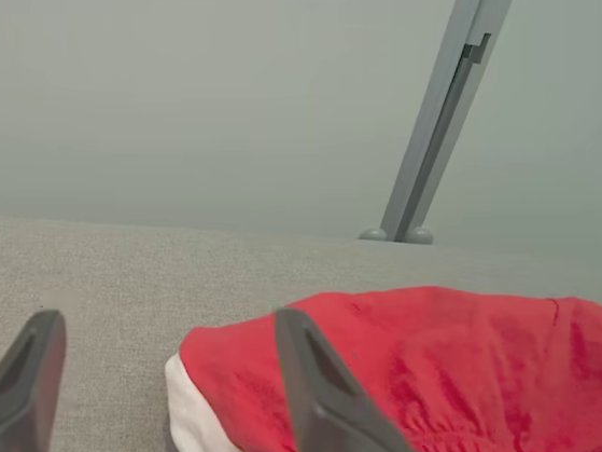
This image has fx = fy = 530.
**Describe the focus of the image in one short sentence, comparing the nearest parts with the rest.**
The gripper fingers in the foreground are blurry, while the scene behind them is fairly sharp.

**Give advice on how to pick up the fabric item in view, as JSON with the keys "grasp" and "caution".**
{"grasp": "pinch a raised fold or edge of the fabric and lift slowly", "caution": "avoid pressing the fingers hard into the surface underneath"}

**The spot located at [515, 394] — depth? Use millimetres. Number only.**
216

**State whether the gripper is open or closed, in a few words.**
It is open.

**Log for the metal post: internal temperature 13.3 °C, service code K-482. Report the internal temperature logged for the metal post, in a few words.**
13.3 °C

